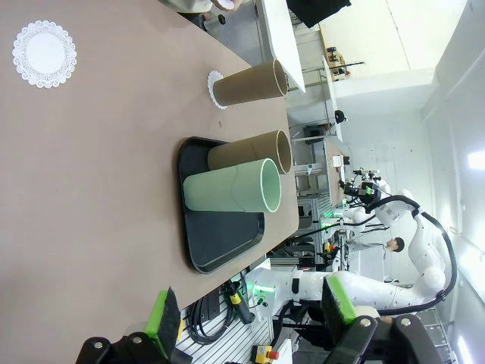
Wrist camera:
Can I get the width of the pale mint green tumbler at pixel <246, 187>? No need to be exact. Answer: 7 cm
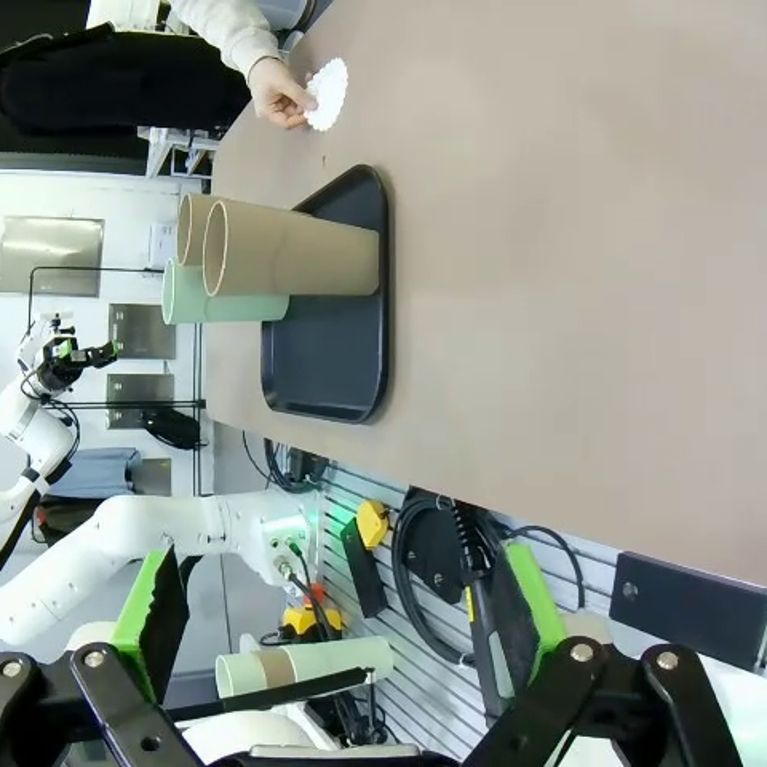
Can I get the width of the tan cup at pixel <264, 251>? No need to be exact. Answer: 7 cm
